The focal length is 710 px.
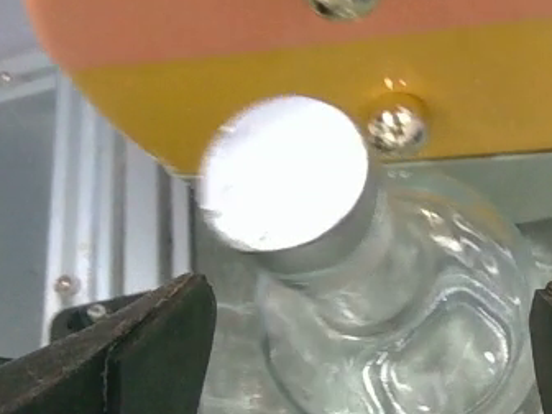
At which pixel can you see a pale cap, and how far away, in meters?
[286, 173], 0.134 meters

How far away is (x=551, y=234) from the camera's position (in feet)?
1.121

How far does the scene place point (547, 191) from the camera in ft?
0.944

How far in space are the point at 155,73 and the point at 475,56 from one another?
0.104 meters

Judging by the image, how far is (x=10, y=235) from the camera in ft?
1.513

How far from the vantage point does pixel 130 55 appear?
235 millimetres

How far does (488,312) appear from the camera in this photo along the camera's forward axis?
7.86 inches

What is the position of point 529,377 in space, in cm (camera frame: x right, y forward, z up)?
(7.9, 21.3, -5.3)

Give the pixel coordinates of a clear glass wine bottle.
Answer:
(406, 340)

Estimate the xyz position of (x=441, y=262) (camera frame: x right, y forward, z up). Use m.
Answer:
(0.045, 0.191, -0.015)

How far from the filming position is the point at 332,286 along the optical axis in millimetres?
151

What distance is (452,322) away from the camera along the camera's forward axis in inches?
7.74

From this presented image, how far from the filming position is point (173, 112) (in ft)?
0.865

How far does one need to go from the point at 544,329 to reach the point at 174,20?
0.461ft

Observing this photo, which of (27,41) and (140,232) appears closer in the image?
(140,232)

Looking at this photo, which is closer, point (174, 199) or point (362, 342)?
point (362, 342)

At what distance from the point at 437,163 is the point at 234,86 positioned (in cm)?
8.6

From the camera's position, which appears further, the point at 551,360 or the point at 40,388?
the point at 551,360
